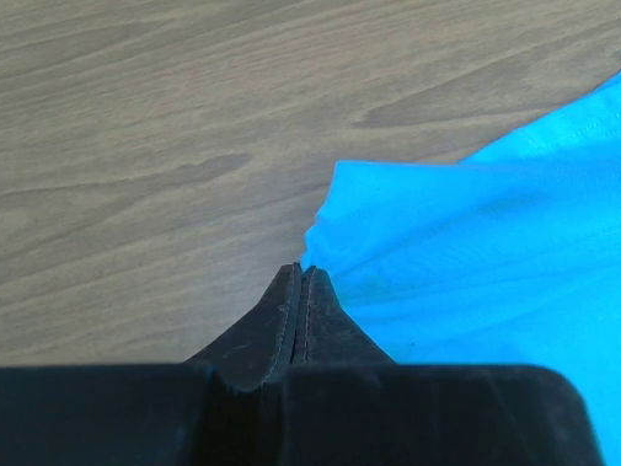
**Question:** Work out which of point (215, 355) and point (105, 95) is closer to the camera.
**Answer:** point (215, 355)

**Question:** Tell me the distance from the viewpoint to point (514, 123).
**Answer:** roughly 8.3 inches

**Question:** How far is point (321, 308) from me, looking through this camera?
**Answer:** roughly 4.2 inches

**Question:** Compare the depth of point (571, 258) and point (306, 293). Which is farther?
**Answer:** point (571, 258)

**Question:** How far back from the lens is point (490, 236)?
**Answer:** roughly 7.9 inches

